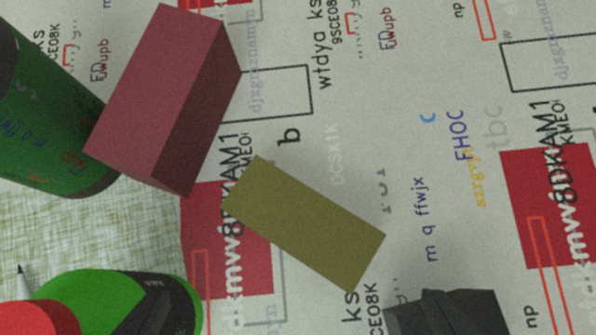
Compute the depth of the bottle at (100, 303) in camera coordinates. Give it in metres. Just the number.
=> 0.143
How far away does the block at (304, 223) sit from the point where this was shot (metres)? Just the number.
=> 0.209
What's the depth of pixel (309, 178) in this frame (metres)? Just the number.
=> 0.249
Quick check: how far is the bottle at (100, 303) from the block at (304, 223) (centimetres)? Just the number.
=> 9.9
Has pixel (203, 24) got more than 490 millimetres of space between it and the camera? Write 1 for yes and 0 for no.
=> 0
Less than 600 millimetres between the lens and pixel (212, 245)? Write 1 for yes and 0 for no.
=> 1
